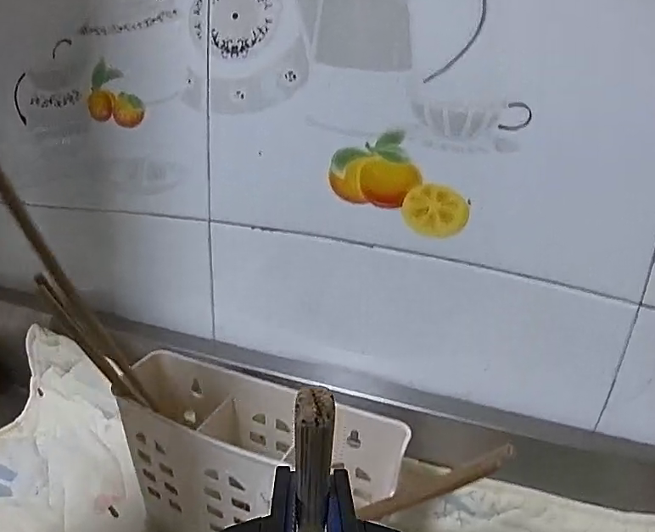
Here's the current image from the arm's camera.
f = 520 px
Q: The slotted caddy at (221, 456) is how far from the camera? Measure in centimeters. Answer in JSON.
A: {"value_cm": 28.5}
Q: dist the slotted caddy at (221, 456) to the point at (648, 184)? Measure in centimeters. Answer in JSON.
A: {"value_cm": 31.7}
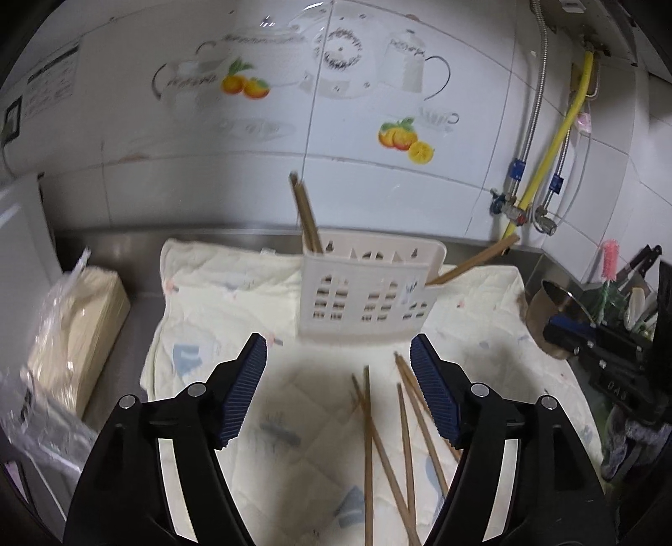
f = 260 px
Q: The point at (547, 198) is how far from the camera? Measure in centimeters. Answer in JSON.
A: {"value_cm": 41.7}
Q: dist the point at (441, 458) to the white perforated utensil caddy at (366, 294)? Measure in centimeters. Answer in JSON.
A: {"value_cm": 22.2}
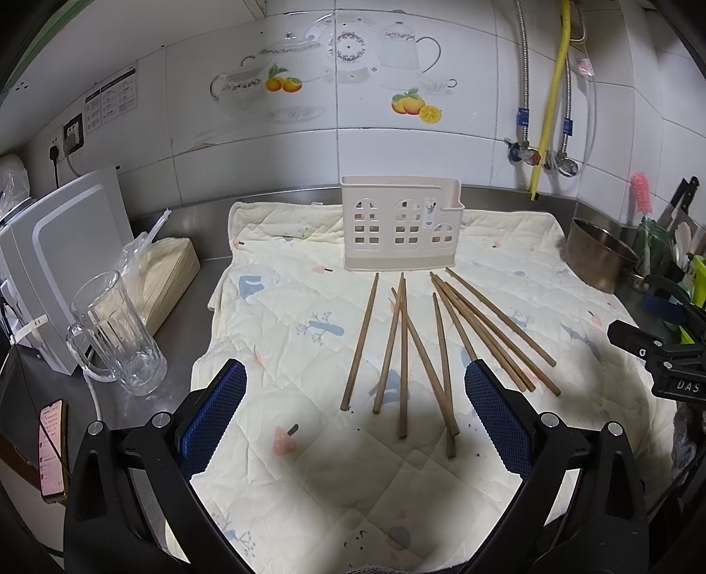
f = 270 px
Q: The cream quilted mat at (308, 282) is how far from the camera? Measure in centimeters. Answer in JSON.
A: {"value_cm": 41.4}
Q: dist the cream quilted mat at (308, 282) to the beige plastic utensil holder at (399, 223)? Measure in centimeters. Answer in JSON.
A: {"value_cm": 16.5}
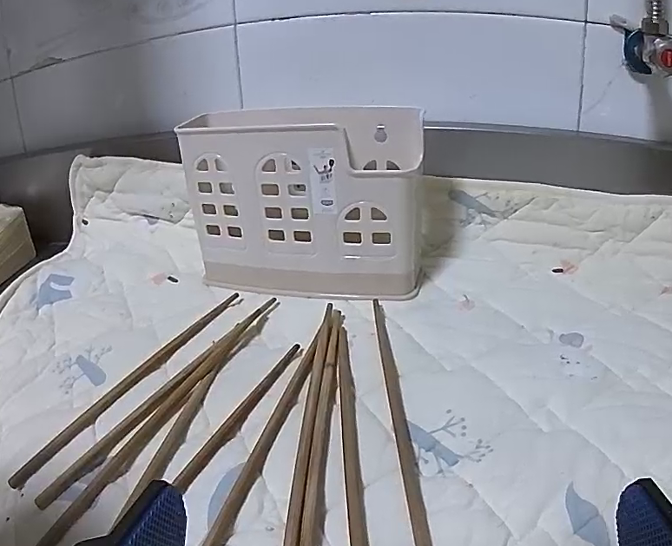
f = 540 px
Q: The holder at (303, 204) is how far from the camera? Measure in centimeters. Answer in JSON.
A: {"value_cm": 40.2}
Q: dist the mat at (571, 352) to the holder at (303, 204)? Measure in centimeters. Answer in JSON.
A: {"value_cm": 22.4}
